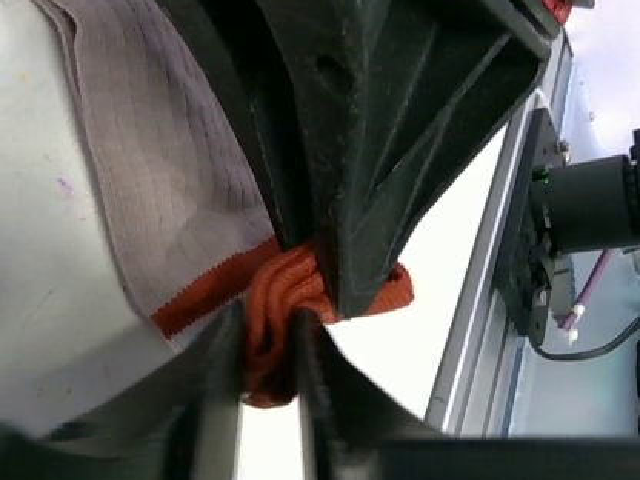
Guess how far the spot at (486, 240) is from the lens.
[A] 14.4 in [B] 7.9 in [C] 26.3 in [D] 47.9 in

A

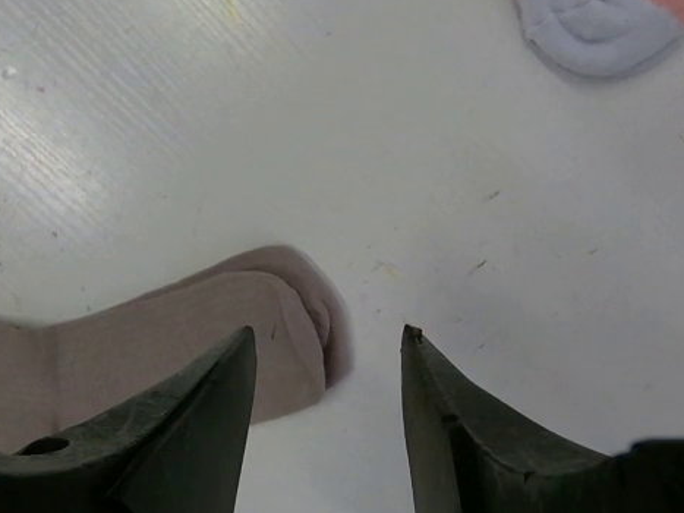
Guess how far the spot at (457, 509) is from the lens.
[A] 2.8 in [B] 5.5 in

A

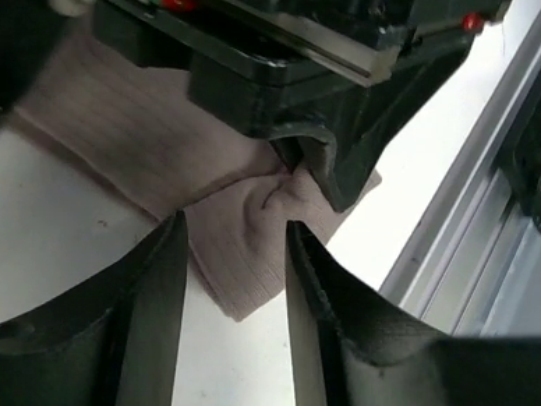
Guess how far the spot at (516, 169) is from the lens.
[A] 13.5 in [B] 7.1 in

A

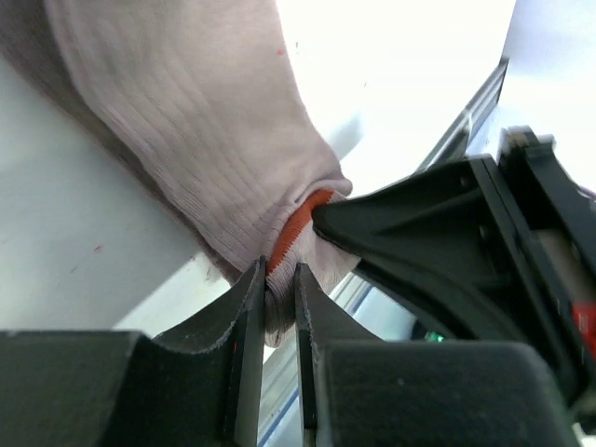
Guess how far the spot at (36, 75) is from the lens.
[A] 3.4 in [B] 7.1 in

A

